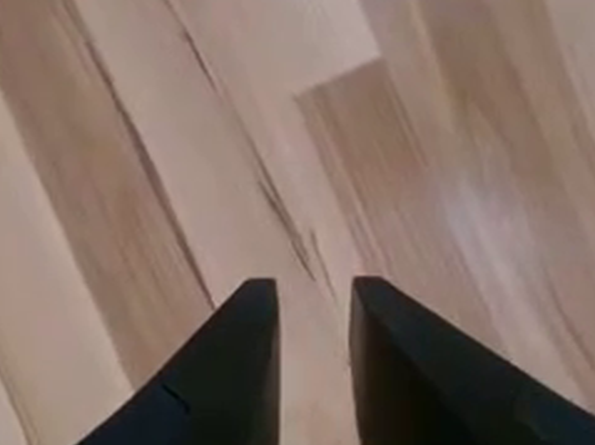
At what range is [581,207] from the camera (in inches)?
10.41

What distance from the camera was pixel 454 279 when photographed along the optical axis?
27.6 cm

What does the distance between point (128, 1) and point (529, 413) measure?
0.242 metres

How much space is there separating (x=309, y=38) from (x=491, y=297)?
0.347 ft

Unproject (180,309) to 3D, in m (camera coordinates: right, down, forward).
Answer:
(-0.044, 0.032, 0.297)

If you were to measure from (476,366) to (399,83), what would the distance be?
19.7cm

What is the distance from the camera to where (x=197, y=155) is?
284mm

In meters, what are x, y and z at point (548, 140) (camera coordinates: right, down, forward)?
(0.080, -0.027, 0.262)

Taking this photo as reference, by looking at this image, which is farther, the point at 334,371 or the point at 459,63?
the point at 334,371

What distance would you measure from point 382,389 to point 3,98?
245 mm

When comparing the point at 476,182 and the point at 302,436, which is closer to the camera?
the point at 476,182

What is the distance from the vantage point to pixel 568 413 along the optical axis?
7.2cm

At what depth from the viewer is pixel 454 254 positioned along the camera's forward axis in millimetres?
275

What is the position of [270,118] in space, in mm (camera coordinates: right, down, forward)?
(-10, -36, 277)

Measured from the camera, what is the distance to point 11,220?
0.303 meters

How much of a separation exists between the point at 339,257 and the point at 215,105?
68 mm

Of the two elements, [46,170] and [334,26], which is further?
[46,170]

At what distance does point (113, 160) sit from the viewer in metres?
0.291

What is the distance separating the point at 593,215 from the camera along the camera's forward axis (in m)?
0.264

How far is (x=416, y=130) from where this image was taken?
0.882ft

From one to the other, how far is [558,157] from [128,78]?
0.149m
